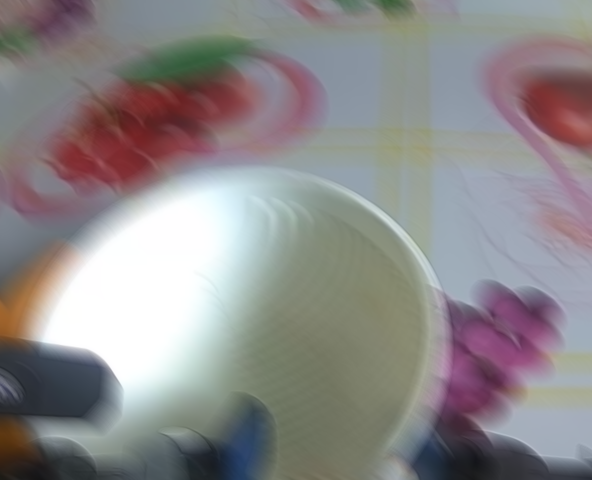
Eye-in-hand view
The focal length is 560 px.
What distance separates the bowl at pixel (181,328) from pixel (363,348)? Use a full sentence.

The distance separating the bowl at pixel (181,328) and pixel (363,348) is roughly 5.7 cm.

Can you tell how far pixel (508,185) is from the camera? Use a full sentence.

Pixel (508,185) is at a depth of 23.6 cm.

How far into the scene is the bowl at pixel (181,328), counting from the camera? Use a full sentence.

The camera's distance to the bowl at pixel (181,328) comes out to 16.4 cm.

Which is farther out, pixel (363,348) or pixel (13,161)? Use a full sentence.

Between pixel (13,161) and pixel (363,348), the one that lies farther from the camera is pixel (13,161).

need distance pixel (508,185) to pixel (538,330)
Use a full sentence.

A string stretched from pixel (508,185) to pixel (538,330) would measure 7.5 cm.

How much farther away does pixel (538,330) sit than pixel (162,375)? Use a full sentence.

The distance from the camera to pixel (538,330) minus the distance to pixel (162,375) comes out to 2.9 cm.

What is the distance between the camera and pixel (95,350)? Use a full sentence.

Along the camera's viewing axis, pixel (95,350) is 14.7 cm out.

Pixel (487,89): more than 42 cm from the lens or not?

No

